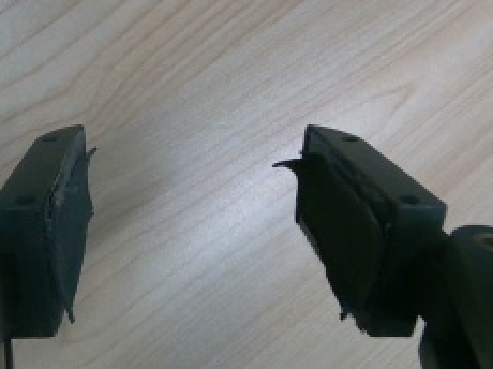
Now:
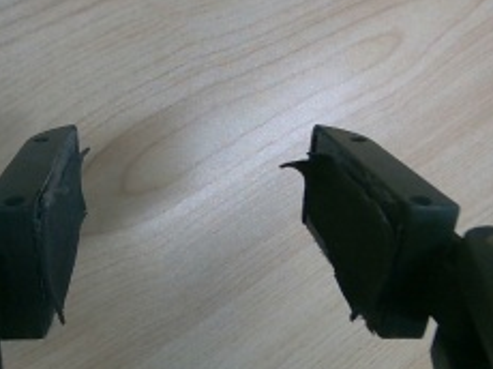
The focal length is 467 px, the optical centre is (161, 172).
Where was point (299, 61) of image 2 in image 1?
[217, 199]
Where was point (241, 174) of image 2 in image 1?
[173, 309]
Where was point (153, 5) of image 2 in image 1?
hidden
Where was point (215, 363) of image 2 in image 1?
out of view
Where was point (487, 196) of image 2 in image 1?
hidden
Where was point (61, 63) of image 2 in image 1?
out of view
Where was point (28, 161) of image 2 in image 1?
on the gripper
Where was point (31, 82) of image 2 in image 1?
out of view
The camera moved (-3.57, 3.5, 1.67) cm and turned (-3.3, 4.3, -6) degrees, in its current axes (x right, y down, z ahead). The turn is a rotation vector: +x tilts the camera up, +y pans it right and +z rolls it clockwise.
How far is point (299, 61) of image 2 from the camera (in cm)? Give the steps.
Match in image 1: (217, 199)
Lens distortion: small
Corrected for the turn = (217, 199) rotated by (3.3, -4.3, 6) degrees = (180, 176)
Parallax in x = 180 - 299 = -119 px
Pixels from centre = 180 - 161 = 19 px
Depth = (focal length · move right - pixels from centre · move ahead) / parallax = (467 · (-3.57) - 19 · 1.67) / (-119) = (-1667.19 - 31.73) / (-119) = -1698.92 / (-119) = 14.3 cm
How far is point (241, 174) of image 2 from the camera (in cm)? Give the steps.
Match in image 1: (173, 309)
Lens distortion: small
Corrected for the turn = (173, 309) rotated by (3.3, -4.3, 6) degrees = (125, 279)
Parallax in x = 125 - 241 = -116 px
Pixels from centre = 125 - 161 = -36 px
Depth = (focal length · move right - pixels from centre · move ahead) / parallax = (467 · (-3.57) - (-36) · 1.67) / (-116) = (-1667.19 - (-60.12)) / (-116) = -1607.07 / (-116) = 13.9 cm
